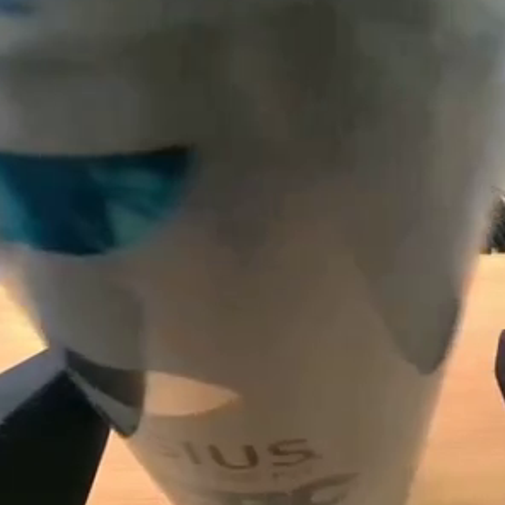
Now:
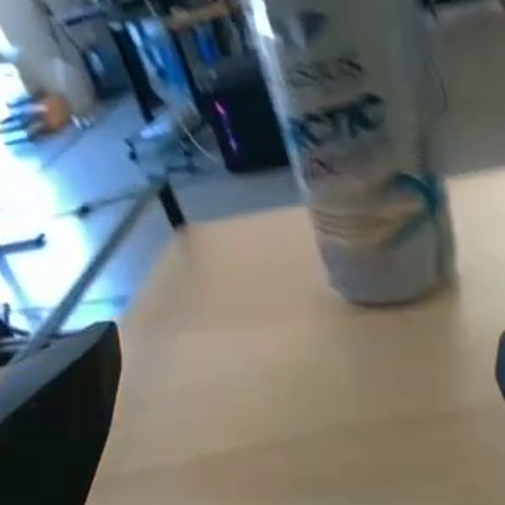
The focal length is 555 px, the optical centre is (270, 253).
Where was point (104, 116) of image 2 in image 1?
out of view
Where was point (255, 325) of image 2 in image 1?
out of view
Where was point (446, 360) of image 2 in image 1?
out of view
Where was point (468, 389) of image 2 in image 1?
out of view
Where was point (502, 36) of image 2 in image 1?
out of view
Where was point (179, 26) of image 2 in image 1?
out of view
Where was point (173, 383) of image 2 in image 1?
out of view
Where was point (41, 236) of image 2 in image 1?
out of view
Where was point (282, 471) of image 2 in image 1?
out of view
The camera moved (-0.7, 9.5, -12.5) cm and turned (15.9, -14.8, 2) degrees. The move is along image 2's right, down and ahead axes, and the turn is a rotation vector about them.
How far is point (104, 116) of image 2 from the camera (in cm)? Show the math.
In image 1: out of view, so can't triangulate
Depth by eye ≈ 502.3 cm
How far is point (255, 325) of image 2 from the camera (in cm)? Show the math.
In image 1: out of view, so can't triangulate
Depth by eye ≈ 24.5 cm
